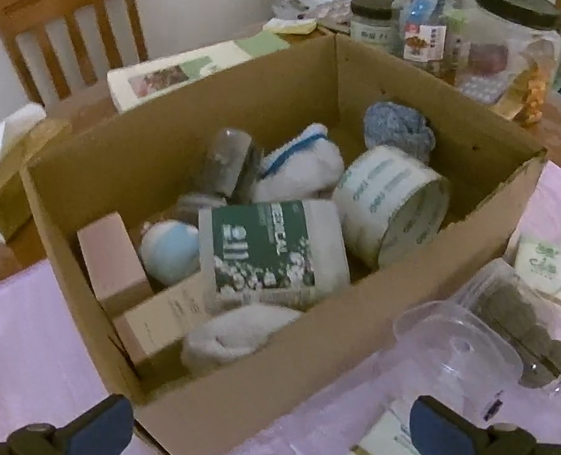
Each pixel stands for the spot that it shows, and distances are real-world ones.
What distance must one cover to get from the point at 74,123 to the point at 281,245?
1.306 feet

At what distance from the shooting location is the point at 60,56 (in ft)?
3.496

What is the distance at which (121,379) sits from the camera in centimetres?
19.0

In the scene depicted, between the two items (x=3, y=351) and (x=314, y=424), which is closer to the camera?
(x=314, y=424)

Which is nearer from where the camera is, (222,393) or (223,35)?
(222,393)

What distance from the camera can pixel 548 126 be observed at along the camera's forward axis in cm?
46.0

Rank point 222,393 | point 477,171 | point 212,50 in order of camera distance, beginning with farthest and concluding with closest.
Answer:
point 212,50 > point 477,171 > point 222,393

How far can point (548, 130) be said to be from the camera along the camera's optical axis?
45.6 centimetres

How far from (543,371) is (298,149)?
0.245m

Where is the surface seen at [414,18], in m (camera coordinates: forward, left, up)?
(0.483, -0.156, 0.252)

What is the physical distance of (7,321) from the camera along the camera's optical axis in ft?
1.027

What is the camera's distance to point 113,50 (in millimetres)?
1127

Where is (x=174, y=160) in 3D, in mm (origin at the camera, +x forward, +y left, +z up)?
(359, 85, 55)

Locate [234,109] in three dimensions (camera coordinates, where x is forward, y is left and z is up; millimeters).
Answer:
(363, 37, 97)

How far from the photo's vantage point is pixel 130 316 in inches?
11.09

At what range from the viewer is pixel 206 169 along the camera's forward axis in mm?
330

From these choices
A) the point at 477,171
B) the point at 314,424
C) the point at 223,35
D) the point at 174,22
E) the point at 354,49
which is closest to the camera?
the point at 314,424

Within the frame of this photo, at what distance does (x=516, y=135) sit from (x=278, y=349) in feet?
0.708

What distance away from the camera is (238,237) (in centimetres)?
25.3

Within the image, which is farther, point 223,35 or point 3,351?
point 223,35

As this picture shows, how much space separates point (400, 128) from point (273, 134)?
4.83 inches

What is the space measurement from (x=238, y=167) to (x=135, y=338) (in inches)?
5.71

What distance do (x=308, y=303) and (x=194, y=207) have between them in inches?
4.60
